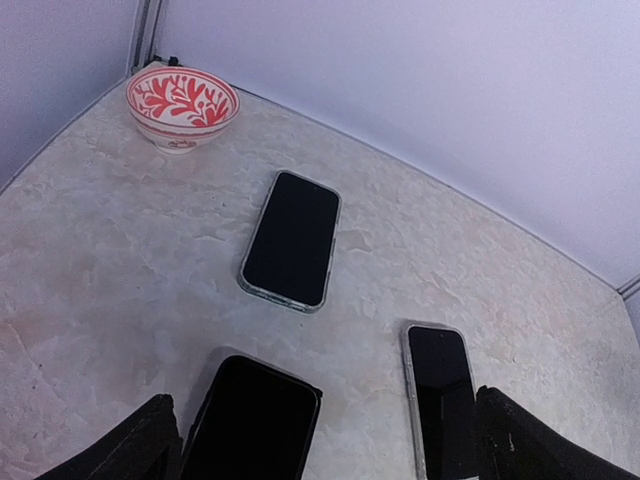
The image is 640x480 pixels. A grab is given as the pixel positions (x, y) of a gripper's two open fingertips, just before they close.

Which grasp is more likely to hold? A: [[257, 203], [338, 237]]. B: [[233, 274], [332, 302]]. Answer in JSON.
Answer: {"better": "A", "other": "off_balance"}

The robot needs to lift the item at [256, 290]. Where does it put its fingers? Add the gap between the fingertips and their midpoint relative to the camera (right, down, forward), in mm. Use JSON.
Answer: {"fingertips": [[250, 217], [338, 253]], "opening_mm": 90, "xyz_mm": [-24, -4, 332]}

